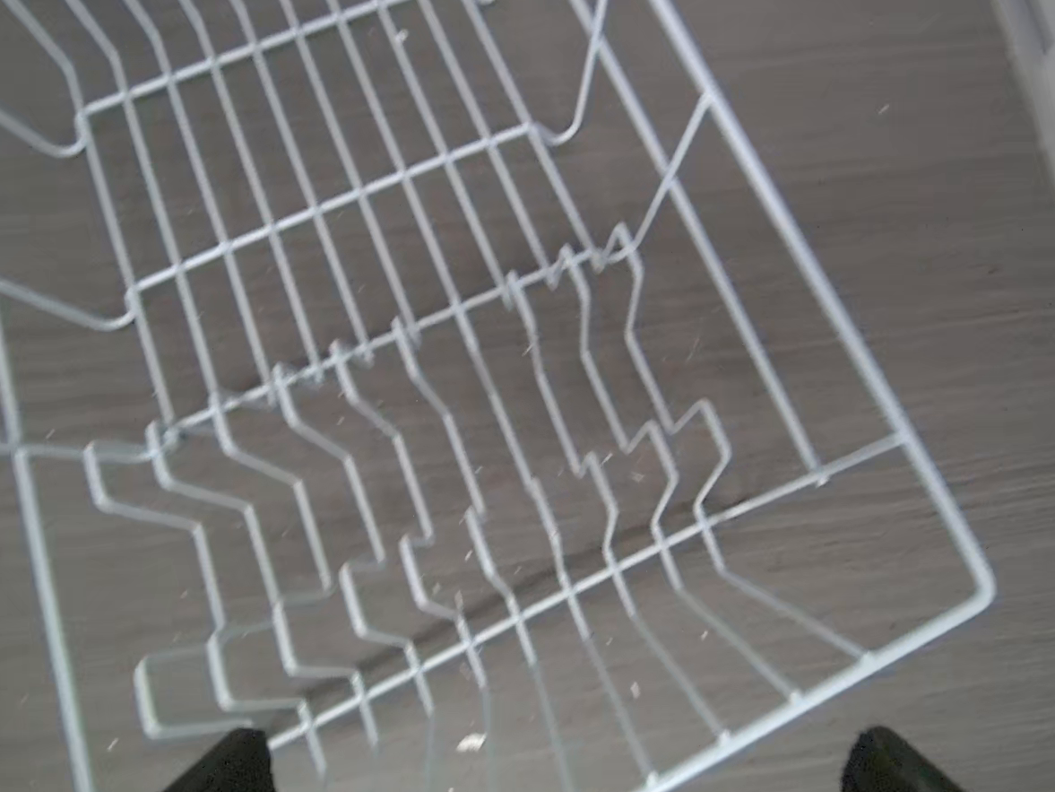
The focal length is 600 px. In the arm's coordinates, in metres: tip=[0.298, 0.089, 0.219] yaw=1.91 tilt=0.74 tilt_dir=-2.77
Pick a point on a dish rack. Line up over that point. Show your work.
Dish rack: pixel (533, 304)
Going straight down, the gripper lands at: (585, 649)
Offset right in the image ≈ -0.030 m
Offset up in the image ≈ 0.168 m
Image right, in the arm's axes = (cos(yaw), sin(yaw)) = (cos(1.91), sin(1.91)) = (-0.333, 0.943)
Image up, in the arm's axes = (-sin(yaw), cos(yaw)) = (-0.943, -0.333)
Move = offset right × image right + offset up × image up = -0.030 × (-0.333, 0.943) + 0.168 × (-0.943, -0.333) = (-0.148, -0.084) m
New position = tip + move = (0.298, 0.089) + (-0.148, -0.084) = (0.150, 0.005) m
Distance to move = √((-0.148)² + (-0.084)²) = 0.170 m
Already lined up (within 0.02 m)? 0.170 ≥ 0.02, so no
